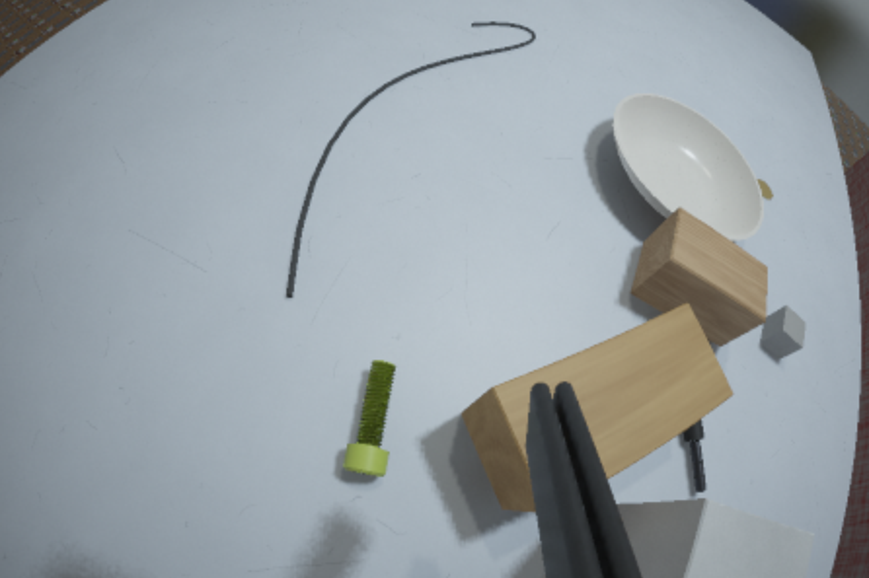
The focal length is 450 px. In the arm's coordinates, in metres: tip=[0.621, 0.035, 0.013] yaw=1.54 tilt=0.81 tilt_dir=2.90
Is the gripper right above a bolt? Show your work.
Bolt: pixel (373, 423)
Where the gripper would land if lowered vertically: (454, 456)
Offset right in the image ≈ -0.037 m
Offset up in the image ≈ 0.012 m
Image right, in the arm's axes = (cos(yaw), sin(yaw)) = (cos(1.54), sin(1.54)) = (0.031, 1.000)
Image up, in the arm's axes = (-sin(yaw), cos(yaw)) = (-1.000, 0.031)
Move = offset right · image right + offset up · image up = -0.037 · (0.031, 1.000) + 0.012 · (-1.000, 0.031) = (-0.013, -0.037) m
Target = tip + move = (0.621, 0.035) + (-0.013, -0.037) = (0.608, -0.002) m
Length of the move = √((-0.013)² + (-0.037)²) = 0.039 m
Lined up (within 0.02 m)? 0.039 ≥ 0.02, so no
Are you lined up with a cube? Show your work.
Cube: pixel (784, 331)
Where the gripper would land if lowered vertically: (454, 456)
Offset right in the image ≈ 0.220 m
Offset up in the image ≈ 0.069 m
Image right, in the arm's axes = (cos(yaw), sin(yaw)) = (cos(1.54), sin(1.54)) = (0.031, 1.000)
Image up, in the arm's axes = (-sin(yaw), cos(yaw)) = (-1.000, 0.031)
Move = offset right · image right + offset up · image up = 0.220 · (0.031, 1.000) + 0.069 · (-1.000, 0.031) = (-0.062, 0.222) m
Target = tip + move = (0.621, 0.035) + (-0.062, 0.222) = (0.559, 0.257) m
Length of the move = √((-0.062)² + 0.222²) = 0.230 m
Lined up (within 0.02 m)? 0.230 ≥ 0.02, so no
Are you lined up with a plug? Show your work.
Plug: pixel (696, 458)
Where the gripper would land if lowered vertically: (454, 456)
Offset right in the image ≈ 0.134 m
Offset up in the image ≈ -0.006 m
Image right, in the arm's axes = (cos(yaw), sin(yaw)) = (cos(1.54), sin(1.54)) = (0.031, 1.000)
Image up, in the arm's axes = (-sin(yaw), cos(yaw)) = (-1.000, 0.031)
Move = offset right · image right + offset up · image up = 0.134 · (0.031, 1.000) + (-0.006) · (-1.000, 0.031) = (0.010, 0.134) m
Target = tip + move = (0.621, 0.035) + (0.010, 0.134) = (0.631, 0.169) m
Length of the move = √(0.010² + 0.134²) = 0.134 m
Lined up (within 0.02 m)? 0.134 ≥ 0.02, so no
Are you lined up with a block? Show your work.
Block: pixel (616, 399)
Where the gripper would land if lowered vertically: (454, 456)
Offset right in the image ≈ 0.054 m
Offset up in the image ≈ 0.018 m
Image right, in the arm's axes = (cos(yaw), sin(yaw)) = (cos(1.54), sin(1.54)) = (0.031, 1.000)
Image up, in the arm's axes = (-sin(yaw), cos(yaw)) = (-1.000, 0.031)
Move = offset right · image right + offset up · image up = 0.054 · (0.031, 1.000) + 0.018 · (-1.000, 0.031) = (-0.016, 0.055) m
Target = tip + move = (0.621, 0.035) + (-0.016, 0.055) = (0.605, 0.090) m
Length of the move = √((-0.016)² + 0.055²) = 0.057 m
Lined up (within 0.02 m)? 0.057 ≥ 0.02, so no
